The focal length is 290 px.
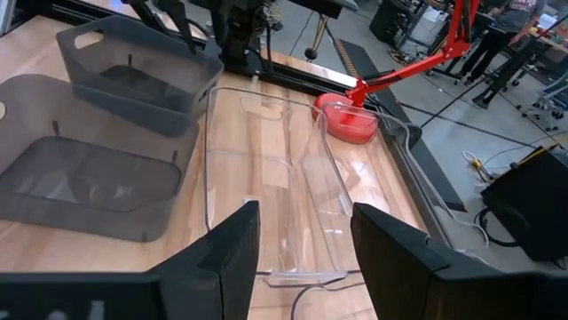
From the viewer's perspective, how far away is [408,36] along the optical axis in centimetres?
437.9

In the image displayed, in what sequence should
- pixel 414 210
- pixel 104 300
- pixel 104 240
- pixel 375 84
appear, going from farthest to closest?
1. pixel 375 84
2. pixel 414 210
3. pixel 104 240
4. pixel 104 300

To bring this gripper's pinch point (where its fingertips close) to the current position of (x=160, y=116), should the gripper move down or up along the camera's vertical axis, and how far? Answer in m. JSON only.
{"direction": "up", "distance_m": 0.074}

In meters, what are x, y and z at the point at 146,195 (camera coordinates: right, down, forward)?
(-0.163, 0.040, 0.348)

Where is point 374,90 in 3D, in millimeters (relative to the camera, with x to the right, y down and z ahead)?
(199, -155, 616)

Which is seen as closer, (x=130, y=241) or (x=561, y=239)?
(x=130, y=241)

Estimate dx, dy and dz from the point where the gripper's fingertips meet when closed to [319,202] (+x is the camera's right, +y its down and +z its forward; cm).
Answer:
(4.7, 4.3, 33.5)

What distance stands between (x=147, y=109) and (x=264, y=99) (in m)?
0.290

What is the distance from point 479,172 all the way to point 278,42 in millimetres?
2291

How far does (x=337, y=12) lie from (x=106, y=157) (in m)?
0.841

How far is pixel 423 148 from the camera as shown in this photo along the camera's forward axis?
2529 millimetres

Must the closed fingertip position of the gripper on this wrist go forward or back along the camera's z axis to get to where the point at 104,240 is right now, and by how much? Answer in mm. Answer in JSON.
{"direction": "forward", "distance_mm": 186}

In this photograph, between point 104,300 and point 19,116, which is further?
point 19,116

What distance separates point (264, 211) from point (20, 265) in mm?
252

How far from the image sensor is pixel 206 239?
2.85 inches

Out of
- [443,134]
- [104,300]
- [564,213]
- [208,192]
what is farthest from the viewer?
[443,134]

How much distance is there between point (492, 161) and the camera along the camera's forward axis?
2834 mm

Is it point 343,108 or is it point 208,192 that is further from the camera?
point 343,108

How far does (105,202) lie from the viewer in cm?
32.2

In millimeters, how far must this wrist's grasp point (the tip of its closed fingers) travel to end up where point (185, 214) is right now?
275

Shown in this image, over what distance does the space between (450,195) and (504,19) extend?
3127 millimetres

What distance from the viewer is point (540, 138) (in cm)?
385.5

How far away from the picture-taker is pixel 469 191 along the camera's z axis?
2278 mm

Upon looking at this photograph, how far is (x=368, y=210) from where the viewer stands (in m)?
0.096

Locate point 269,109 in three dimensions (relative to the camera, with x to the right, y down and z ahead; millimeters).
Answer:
(-24, -105, 577)

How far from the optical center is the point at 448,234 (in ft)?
1.546

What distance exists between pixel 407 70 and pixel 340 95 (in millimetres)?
150
